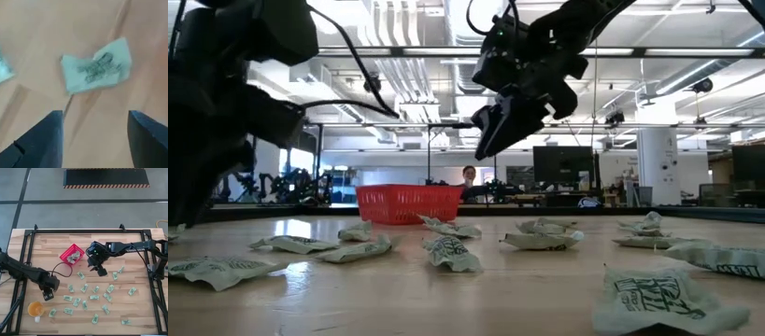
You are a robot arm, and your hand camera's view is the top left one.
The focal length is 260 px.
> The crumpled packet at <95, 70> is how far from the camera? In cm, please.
about 20.5 centimetres
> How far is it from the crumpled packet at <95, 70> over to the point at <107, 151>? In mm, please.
about 62 millimetres
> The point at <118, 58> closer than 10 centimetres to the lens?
no
